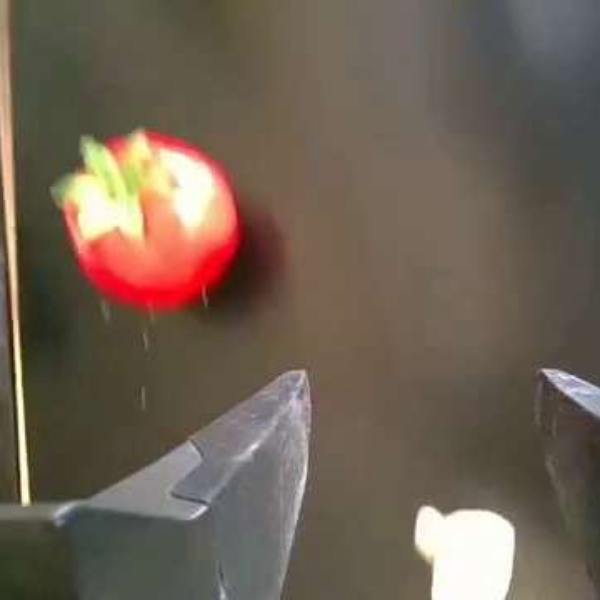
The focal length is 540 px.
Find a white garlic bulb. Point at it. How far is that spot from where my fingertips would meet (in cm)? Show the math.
Where the fingertips would meet: at (435, 393), depth ≈ 10.9 cm
White garlic bulb: at (464, 550), depth ≈ 20.8 cm
Forward = object depth - fingertip depth = 20.8 - 10.9 = 9.9 cm
Right of the fingertips ≈ 2.1 cm
Down from the fingertips ≈ 7.8 cm
Distance = √(forward² + right² + down²) = √(9.9² + 2.1² + 7.8²) = 12.8 cm
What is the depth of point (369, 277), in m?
0.253
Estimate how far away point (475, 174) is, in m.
0.250
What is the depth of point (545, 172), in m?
0.244
